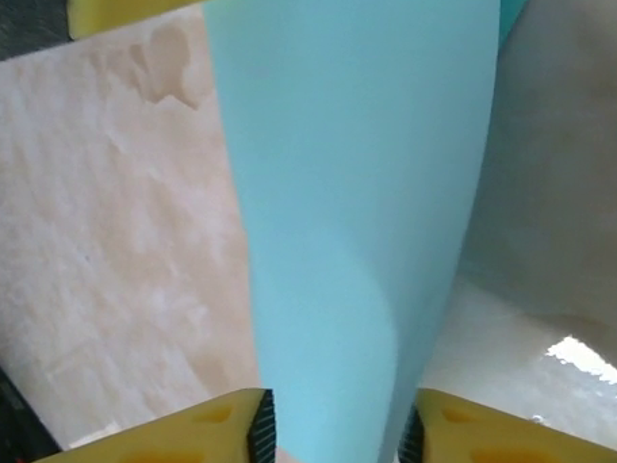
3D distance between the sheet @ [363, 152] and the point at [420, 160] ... 0.6in
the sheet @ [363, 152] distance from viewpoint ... 5.0in
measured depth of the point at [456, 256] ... 4.6in
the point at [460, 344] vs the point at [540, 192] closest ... the point at [540, 192]
